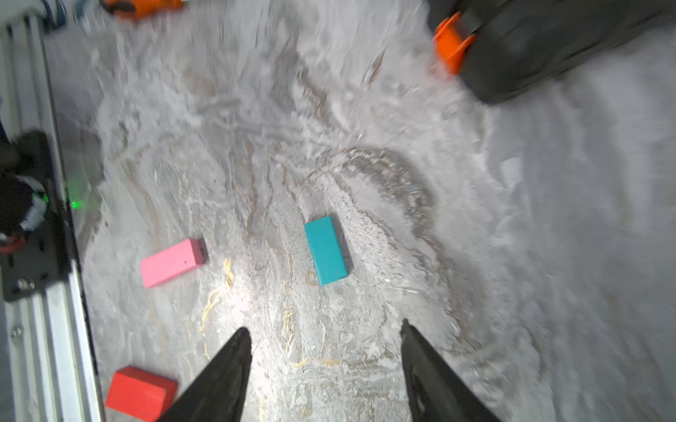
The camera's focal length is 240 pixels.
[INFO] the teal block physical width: 1.2 in
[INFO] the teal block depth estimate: 9.3 in
